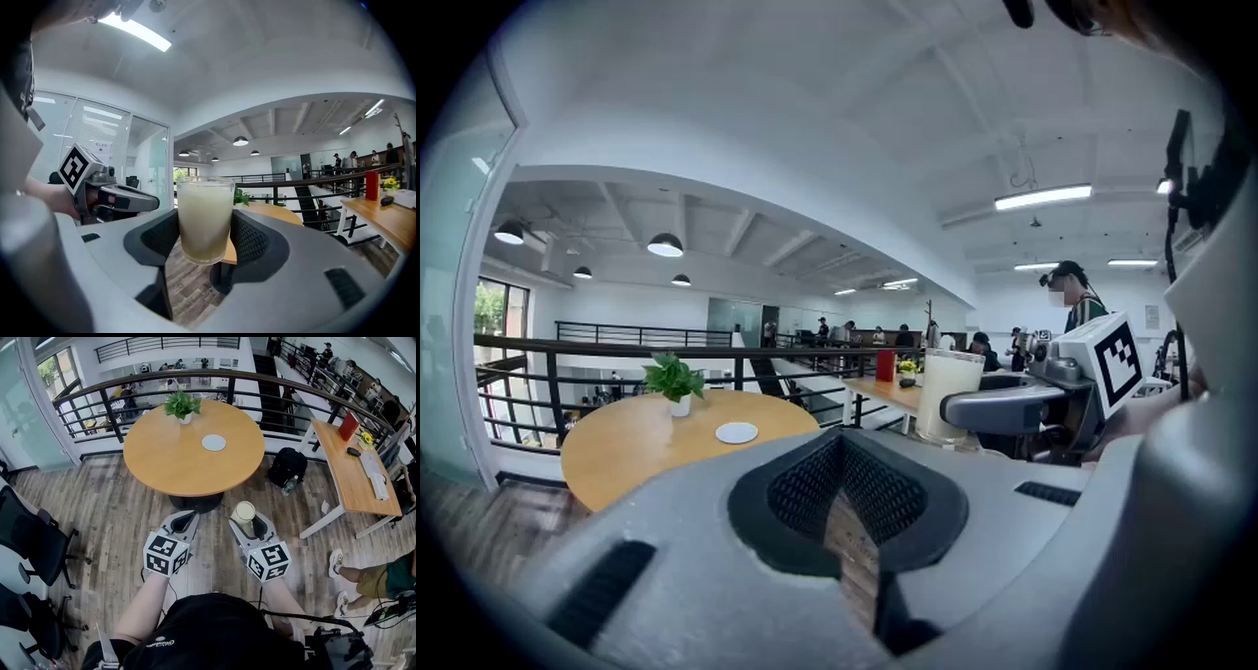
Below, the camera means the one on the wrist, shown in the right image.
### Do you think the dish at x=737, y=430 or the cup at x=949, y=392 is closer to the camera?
cup

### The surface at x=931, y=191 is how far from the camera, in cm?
272.5

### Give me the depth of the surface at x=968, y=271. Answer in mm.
4604

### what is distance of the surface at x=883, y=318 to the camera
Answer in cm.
686.6

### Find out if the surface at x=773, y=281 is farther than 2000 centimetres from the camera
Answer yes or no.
No.

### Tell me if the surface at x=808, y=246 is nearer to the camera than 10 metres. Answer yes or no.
Yes.

